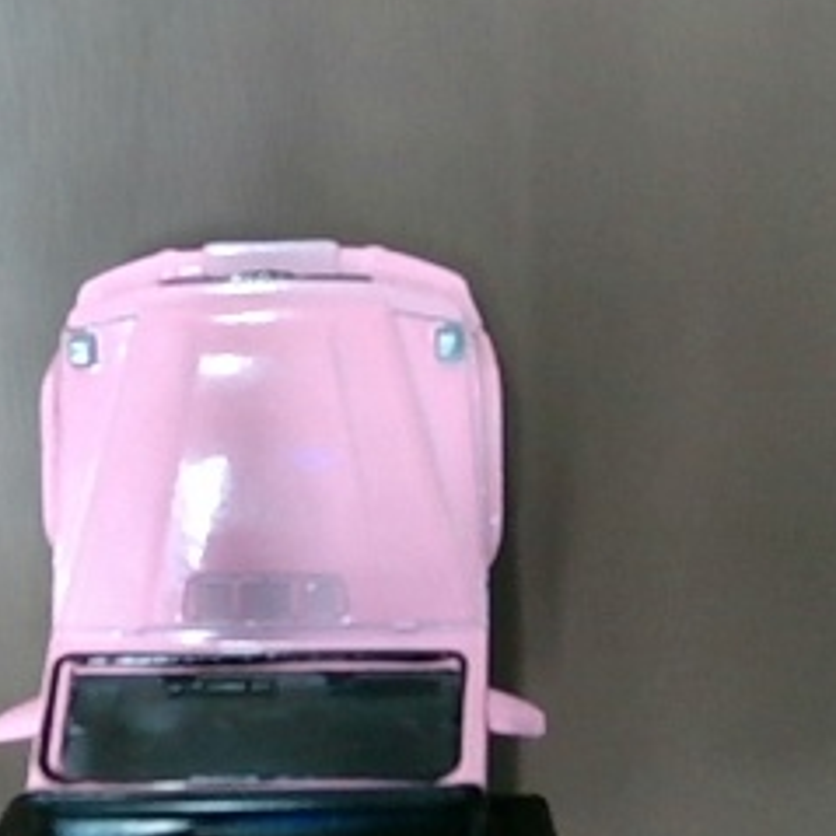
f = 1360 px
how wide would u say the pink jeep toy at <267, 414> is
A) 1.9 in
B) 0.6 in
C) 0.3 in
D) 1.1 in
A
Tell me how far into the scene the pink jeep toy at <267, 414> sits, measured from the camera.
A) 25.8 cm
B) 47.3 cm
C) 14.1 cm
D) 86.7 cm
C
